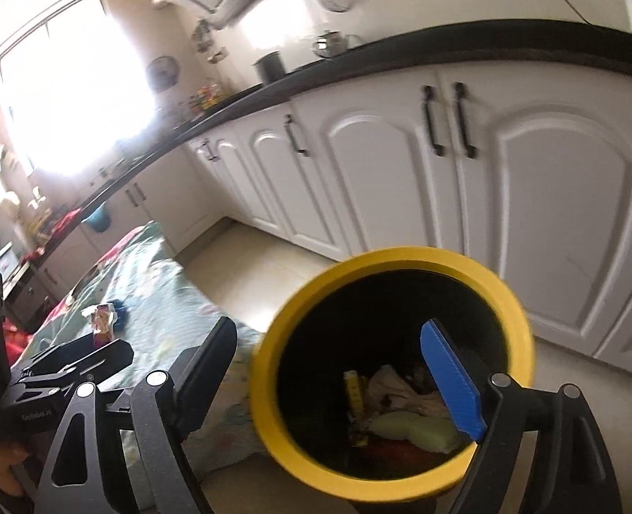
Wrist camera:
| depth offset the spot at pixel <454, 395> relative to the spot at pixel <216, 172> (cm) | -127.9 |
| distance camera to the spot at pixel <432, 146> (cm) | 41.4 |
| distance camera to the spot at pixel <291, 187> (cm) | 89.9 |
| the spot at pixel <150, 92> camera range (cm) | 160.4 |
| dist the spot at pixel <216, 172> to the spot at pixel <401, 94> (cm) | 118.2 |
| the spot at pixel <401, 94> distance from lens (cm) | 39.8 |
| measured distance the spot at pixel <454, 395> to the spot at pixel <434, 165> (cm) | 46.5 |
